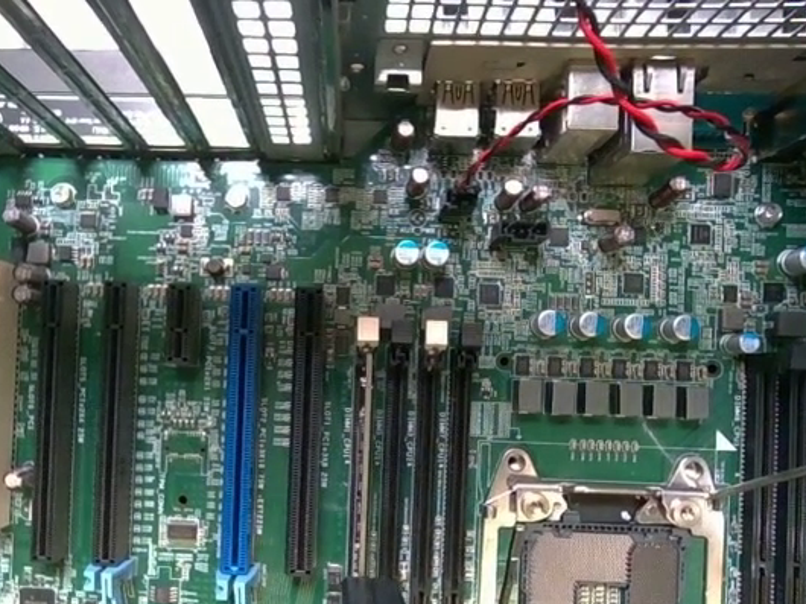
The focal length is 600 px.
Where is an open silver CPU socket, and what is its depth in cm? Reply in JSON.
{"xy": [598, 586], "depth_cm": 19.0}
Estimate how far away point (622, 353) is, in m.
0.19
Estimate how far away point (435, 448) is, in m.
0.19
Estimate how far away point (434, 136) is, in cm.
18.1
